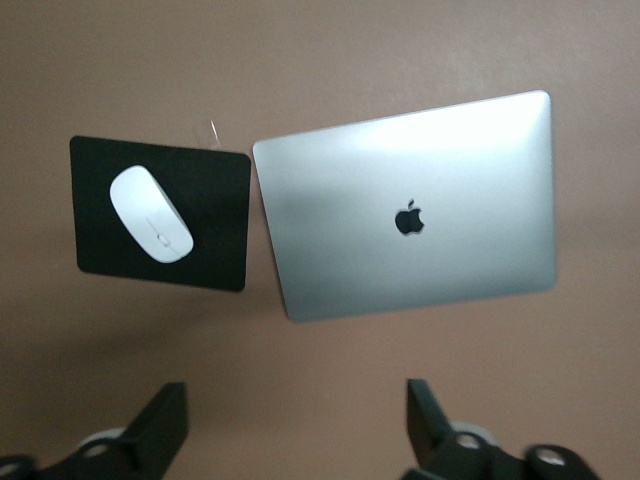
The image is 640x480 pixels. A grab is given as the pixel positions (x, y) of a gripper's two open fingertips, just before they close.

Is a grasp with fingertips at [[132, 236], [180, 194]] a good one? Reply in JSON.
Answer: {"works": true}

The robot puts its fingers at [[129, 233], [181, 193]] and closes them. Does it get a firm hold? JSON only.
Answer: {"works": true}

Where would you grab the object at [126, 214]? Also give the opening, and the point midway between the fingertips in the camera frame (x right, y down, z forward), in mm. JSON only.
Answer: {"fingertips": [[134, 242], [192, 209]], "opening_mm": 82, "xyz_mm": [-182, -21, 440]}

